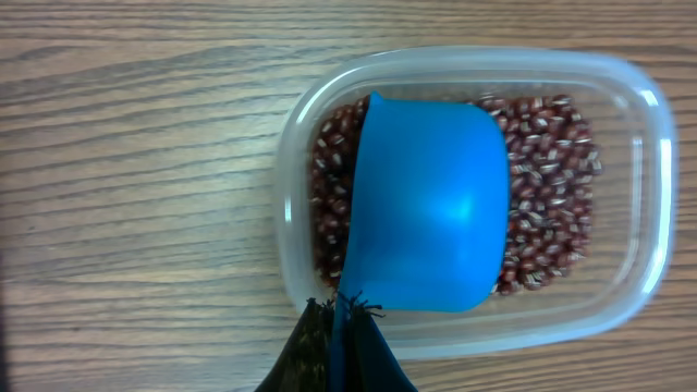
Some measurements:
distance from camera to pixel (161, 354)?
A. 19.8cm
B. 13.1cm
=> A
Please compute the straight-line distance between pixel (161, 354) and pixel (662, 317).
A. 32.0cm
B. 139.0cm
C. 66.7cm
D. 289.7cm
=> A
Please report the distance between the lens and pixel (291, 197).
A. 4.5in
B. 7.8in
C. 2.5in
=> B
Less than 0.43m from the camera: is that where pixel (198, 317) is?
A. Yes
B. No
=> A
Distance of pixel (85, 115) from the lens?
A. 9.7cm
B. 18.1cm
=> B
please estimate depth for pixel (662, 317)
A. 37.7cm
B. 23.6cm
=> B
